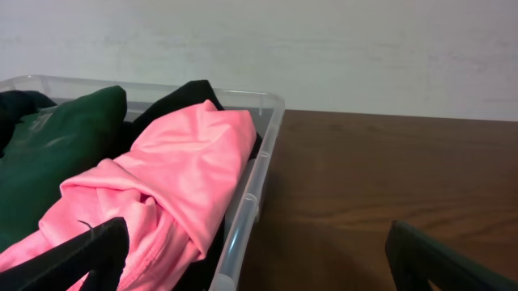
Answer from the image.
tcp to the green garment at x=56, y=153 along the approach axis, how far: 4.5 inches
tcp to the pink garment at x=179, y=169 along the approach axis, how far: 4.6 inches
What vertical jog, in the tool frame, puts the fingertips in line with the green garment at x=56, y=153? down: 0.9 inches
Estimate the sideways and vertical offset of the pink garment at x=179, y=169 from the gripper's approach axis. left: 2.5 inches, down: 1.5 inches
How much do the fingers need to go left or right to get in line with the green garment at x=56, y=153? left: 6.4 inches
